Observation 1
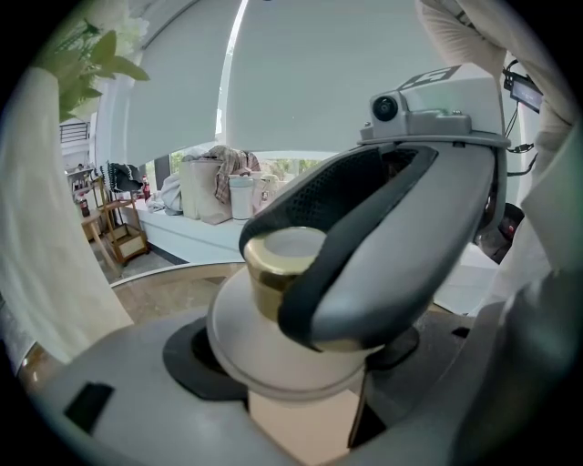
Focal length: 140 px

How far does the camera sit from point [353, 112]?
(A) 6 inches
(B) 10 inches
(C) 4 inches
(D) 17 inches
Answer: (D) 17 inches
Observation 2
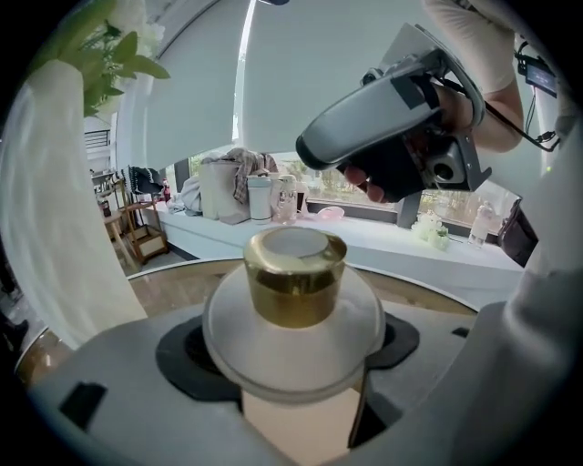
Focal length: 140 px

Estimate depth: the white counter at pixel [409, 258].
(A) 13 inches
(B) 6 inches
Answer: (A) 13 inches
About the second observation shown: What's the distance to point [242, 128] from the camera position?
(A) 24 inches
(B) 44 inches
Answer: (A) 24 inches
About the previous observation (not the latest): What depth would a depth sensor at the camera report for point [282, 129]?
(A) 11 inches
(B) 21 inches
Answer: (B) 21 inches
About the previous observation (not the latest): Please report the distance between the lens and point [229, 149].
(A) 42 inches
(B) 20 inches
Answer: (B) 20 inches
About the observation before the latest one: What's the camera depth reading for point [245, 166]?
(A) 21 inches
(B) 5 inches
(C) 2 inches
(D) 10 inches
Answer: (A) 21 inches
